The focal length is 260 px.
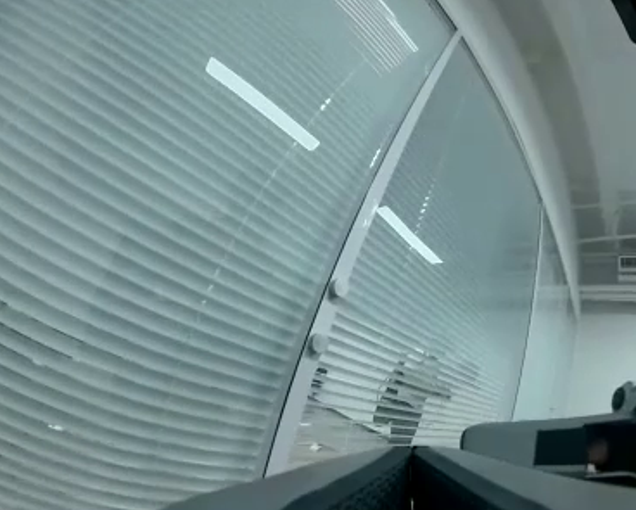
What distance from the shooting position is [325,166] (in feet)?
1.696

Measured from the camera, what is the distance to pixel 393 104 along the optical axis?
25.21 inches

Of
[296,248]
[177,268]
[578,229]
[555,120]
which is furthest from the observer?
[578,229]

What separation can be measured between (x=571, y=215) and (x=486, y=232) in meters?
2.503

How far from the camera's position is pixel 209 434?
0.339 meters

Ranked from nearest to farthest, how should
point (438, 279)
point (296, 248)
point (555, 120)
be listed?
point (296, 248) < point (438, 279) < point (555, 120)

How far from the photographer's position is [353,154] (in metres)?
0.555

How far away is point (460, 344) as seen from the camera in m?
0.660

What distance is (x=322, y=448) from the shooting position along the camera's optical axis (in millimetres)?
401

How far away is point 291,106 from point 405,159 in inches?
11.83

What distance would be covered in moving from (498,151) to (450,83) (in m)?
0.402

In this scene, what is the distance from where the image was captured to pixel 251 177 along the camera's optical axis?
443 mm

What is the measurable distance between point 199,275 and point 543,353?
1820mm

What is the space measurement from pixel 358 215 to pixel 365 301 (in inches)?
6.65

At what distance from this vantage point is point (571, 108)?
1.500m

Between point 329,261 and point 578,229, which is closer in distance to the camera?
point 329,261

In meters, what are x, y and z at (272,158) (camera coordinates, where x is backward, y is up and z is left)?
(-0.466, 0.164, 0.081)

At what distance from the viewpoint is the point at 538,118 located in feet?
4.952

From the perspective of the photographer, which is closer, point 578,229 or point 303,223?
point 303,223

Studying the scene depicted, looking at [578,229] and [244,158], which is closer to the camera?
[244,158]

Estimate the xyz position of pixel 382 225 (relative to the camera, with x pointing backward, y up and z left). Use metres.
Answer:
(-0.562, 0.067, -0.136)

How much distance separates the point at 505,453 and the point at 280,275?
0.398 metres

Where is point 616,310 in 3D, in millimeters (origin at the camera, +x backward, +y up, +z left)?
(-1881, -505, -3758)
